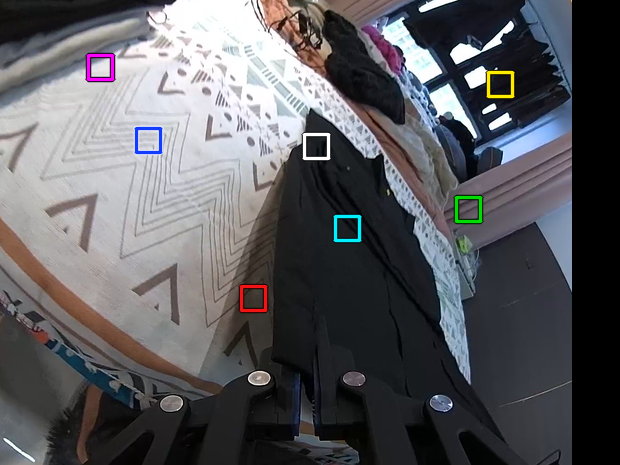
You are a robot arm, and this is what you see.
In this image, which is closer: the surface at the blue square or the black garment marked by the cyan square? the surface at the blue square
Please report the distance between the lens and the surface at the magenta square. 22.0 centimetres
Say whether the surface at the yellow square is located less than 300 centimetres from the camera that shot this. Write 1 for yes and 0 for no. 1
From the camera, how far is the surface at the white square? 51.8 centimetres
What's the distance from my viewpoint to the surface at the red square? 26.3 centimetres
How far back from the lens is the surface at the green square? 173.5 centimetres
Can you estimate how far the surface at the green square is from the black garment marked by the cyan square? 176.4 centimetres
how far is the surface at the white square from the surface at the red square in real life 35.3 centimetres
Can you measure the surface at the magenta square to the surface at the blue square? 12.2 centimetres
